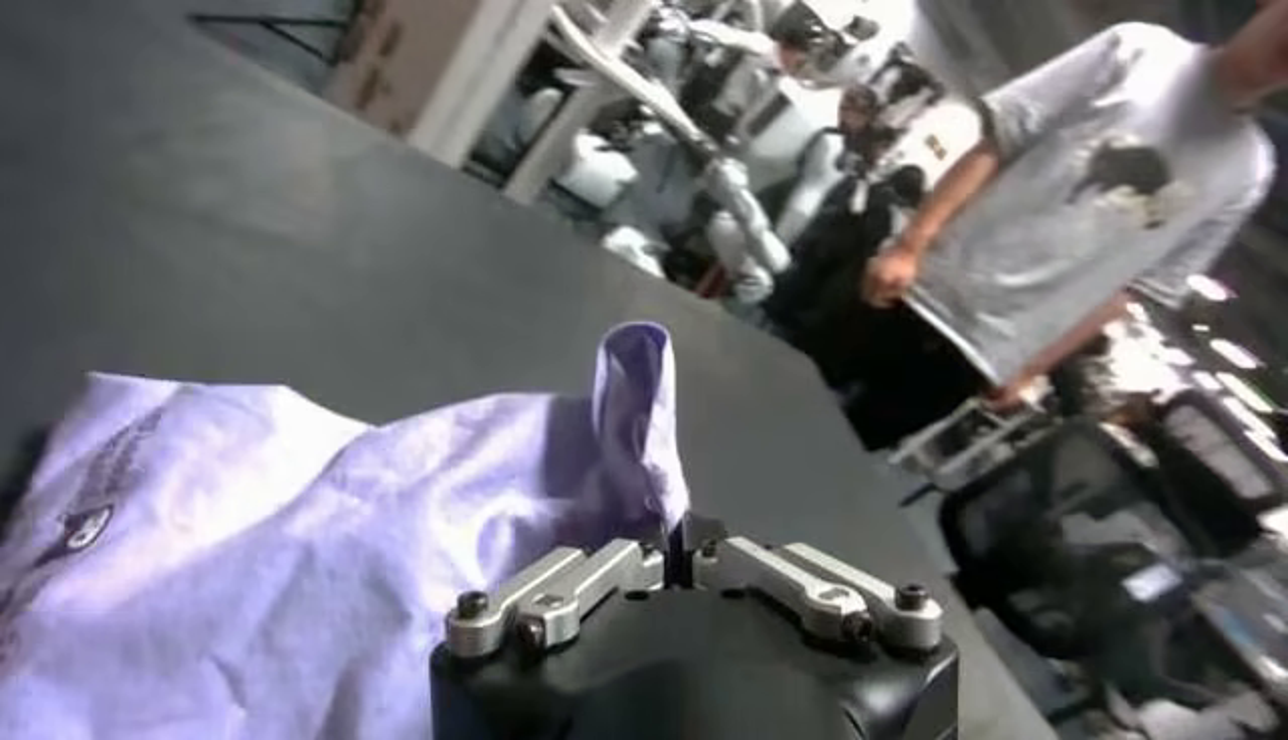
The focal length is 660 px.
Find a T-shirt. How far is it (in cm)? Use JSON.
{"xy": [1119, 200], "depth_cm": 122.0}
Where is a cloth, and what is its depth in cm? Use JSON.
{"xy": [252, 537], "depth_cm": 22.6}
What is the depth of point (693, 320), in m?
0.71
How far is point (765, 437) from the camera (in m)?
0.64
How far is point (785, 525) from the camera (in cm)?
55.6
